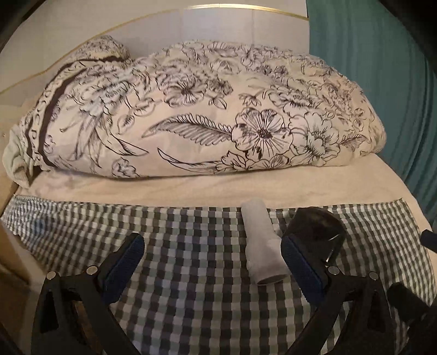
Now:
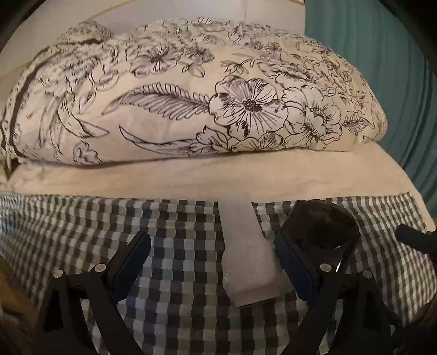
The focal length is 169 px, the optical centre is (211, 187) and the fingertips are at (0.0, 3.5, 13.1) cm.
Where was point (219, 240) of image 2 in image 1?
[242, 237]
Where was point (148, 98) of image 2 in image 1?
[183, 126]
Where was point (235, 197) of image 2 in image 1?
[253, 205]
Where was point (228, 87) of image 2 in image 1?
[245, 118]
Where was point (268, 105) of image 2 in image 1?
[277, 132]
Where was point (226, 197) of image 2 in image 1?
[246, 204]
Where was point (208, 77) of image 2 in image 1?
[229, 109]
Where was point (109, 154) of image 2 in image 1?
[146, 170]
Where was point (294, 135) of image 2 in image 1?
[297, 155]
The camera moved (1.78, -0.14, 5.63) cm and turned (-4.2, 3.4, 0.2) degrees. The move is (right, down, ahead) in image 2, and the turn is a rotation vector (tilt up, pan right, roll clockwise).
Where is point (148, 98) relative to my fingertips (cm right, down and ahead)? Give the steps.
In image 1: (183, 126)
Lens distortion: too large to triangulate
Depth by eye: about 17.1 cm
Right of the camera: about -7.5 cm
Down from the camera: about -10.6 cm
Offset = (right, down, depth) - fingertips = (-7.5, -10.6, 17.1) - (0.0, 3.5, 13.1) = (-7.5, -14.1, 4.0) cm
Between the fingers? no
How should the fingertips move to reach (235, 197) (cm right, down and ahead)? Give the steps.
In image 1: (253, 205)
Lens distortion: small
Corrected for the turn = (253, 205) rotated by (4.2, -3.4, -0.2) degrees = (242, 192)
Shift in x = 242 - 235 = 7 px, too small to triangulate
Depth by eye: about 14.7 cm
Right of the camera = (x - centre x) * depth / focal length = (235 - 211) * 14.7 / 169 = 2.1 cm
Down from the camera = (y - centre y) * depth / focal length = (197 - 187) * 14.7 / 169 = 0.9 cm
Offset = (right, down, depth) - fingertips = (2.1, 0.9, 14.7) - (0.0, 3.5, 13.1) = (2.1, -2.6, 1.6) cm
Between the fingers? no
